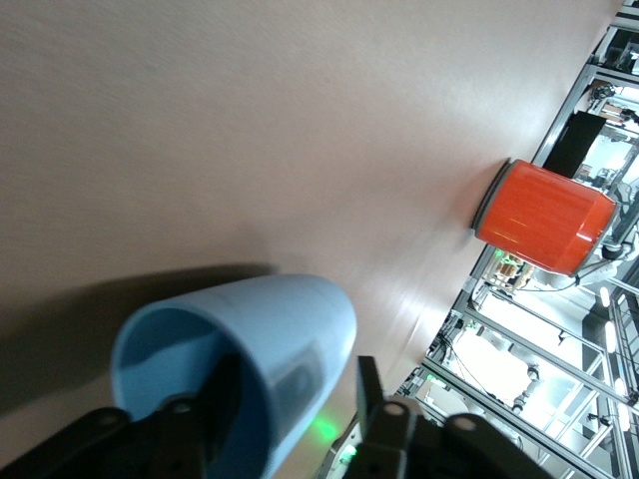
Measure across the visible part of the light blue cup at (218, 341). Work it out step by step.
Real size: about 7.4 cm
Edge pixels: (161, 300), (316, 412)
Size in the image = sqrt((316 - 161)^2 + (412 - 300)^2) = 191 px
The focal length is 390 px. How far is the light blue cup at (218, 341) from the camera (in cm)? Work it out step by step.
Distance from the camera = focal length * real size / size in the image = 390 * 7.4 / 191 = 15.1 cm
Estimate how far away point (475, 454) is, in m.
0.10
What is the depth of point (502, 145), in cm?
64.3
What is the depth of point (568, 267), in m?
0.70
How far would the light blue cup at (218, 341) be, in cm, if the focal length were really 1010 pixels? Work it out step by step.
Distance from the camera = focal length * real size / size in the image = 1010 * 7.4 / 191 = 39.1 cm
